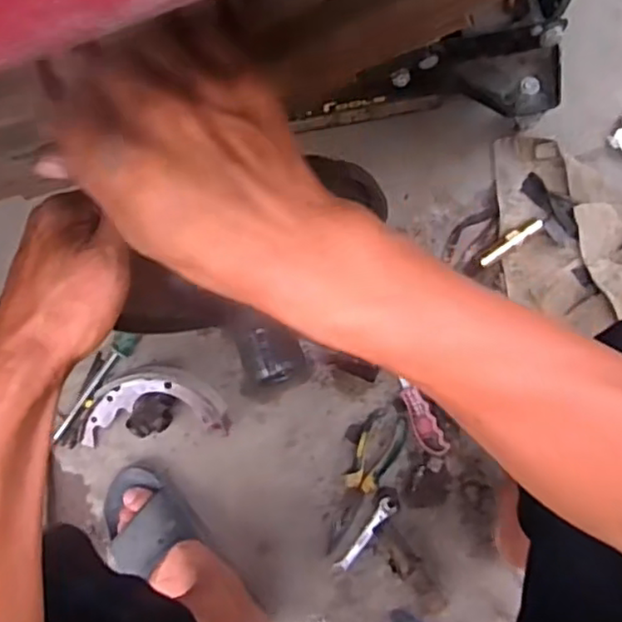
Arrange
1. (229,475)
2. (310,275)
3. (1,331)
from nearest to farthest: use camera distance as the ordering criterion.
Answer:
1. (310,275)
2. (1,331)
3. (229,475)

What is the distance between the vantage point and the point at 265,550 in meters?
0.854

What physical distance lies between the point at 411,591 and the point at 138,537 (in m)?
0.346

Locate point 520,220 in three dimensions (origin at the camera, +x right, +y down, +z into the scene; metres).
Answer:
(0.296, -0.127, 0.916)

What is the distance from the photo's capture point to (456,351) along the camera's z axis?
0.283 m

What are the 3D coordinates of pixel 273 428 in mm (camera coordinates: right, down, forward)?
(-51, 160, 882)

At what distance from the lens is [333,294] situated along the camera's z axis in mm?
280

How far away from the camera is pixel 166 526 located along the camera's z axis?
816mm

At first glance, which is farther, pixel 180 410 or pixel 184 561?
pixel 180 410

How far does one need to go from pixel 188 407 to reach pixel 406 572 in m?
0.352

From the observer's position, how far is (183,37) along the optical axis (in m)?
0.304

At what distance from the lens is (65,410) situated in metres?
0.902

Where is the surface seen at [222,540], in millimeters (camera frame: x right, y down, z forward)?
(-117, 304, 860)

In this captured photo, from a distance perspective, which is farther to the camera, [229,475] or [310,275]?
[229,475]

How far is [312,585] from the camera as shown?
0.839m

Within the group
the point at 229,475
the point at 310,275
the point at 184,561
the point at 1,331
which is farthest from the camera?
the point at 229,475

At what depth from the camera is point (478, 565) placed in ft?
2.794

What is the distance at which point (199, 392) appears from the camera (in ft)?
2.804

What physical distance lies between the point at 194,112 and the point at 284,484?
0.674 metres

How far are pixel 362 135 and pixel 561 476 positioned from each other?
2.264 ft

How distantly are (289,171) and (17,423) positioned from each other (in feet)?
0.619

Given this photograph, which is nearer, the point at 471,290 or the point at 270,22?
the point at 471,290

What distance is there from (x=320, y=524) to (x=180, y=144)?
2.247 feet
